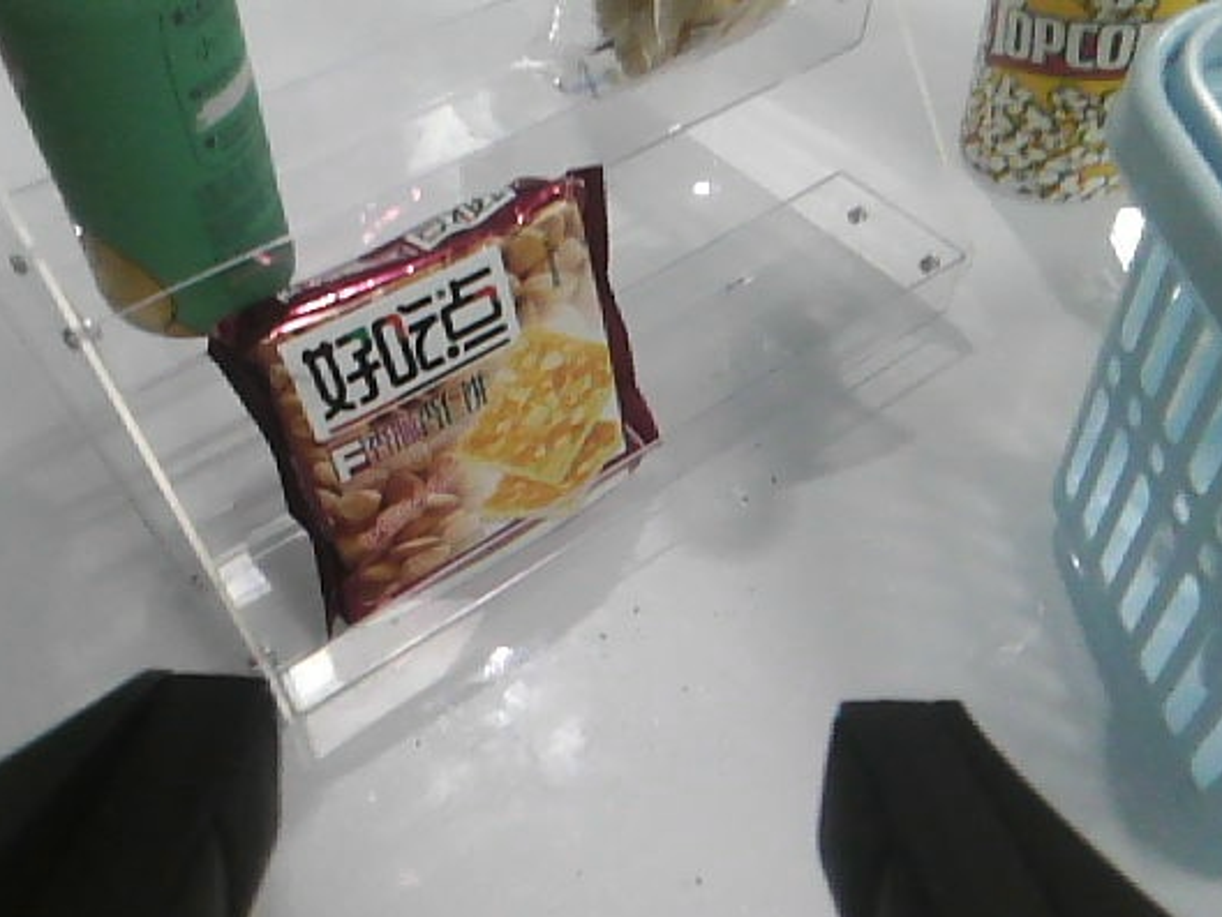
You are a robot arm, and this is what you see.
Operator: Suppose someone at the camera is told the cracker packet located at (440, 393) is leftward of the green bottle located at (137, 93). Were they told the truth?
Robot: no
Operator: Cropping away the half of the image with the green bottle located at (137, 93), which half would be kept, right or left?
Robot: right
